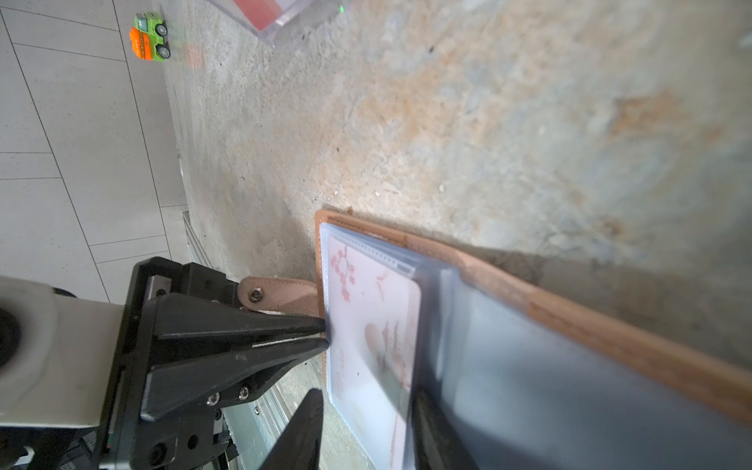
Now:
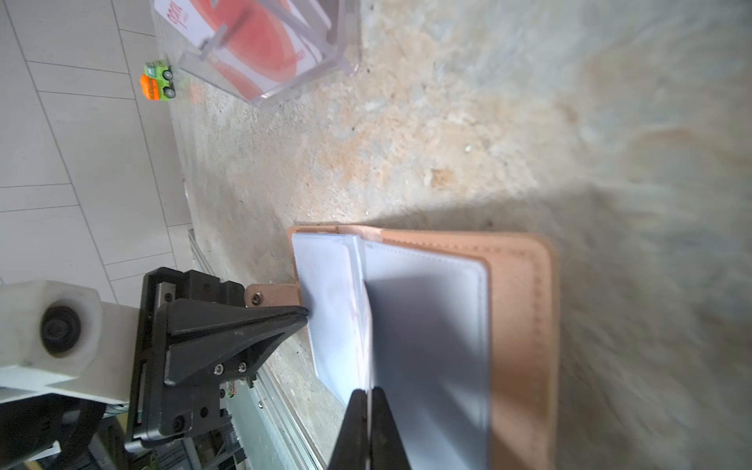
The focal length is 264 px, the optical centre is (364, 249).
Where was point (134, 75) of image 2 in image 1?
[124, 30]
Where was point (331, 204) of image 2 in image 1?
[376, 177]
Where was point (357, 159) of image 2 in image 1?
[433, 102]
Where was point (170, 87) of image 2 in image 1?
[165, 45]
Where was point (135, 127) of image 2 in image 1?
[126, 93]
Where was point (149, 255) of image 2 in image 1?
[139, 237]
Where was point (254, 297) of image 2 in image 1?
[252, 294]
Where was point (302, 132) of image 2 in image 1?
[335, 72]
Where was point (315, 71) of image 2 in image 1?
out of view
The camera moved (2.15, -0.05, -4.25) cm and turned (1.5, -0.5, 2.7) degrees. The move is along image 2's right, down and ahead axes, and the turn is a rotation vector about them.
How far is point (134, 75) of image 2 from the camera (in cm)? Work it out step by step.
In image 1: (124, 30)
Lens distortion: small, but non-square pixels can throw off triangulation
Depth by eye ≈ 49.0 cm
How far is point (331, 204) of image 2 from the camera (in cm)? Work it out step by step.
In image 1: (376, 177)
Lens distortion: small
Without the rotation = (376, 177) rotated by (-1.5, 0.5, -2.7) degrees = (375, 184)
Disparity in x = 375 − 331 = 44 px
Pixels from centre = 375 − 364 = 11 px
Depth = (focal length × move right − pixels from centre × move ahead) / disparity = (264 × 2.15 − 11 × (-4.25)) / 44 = (567.6 − (-46.75)) / 44 = 614.35 / 44 = 14.0 cm
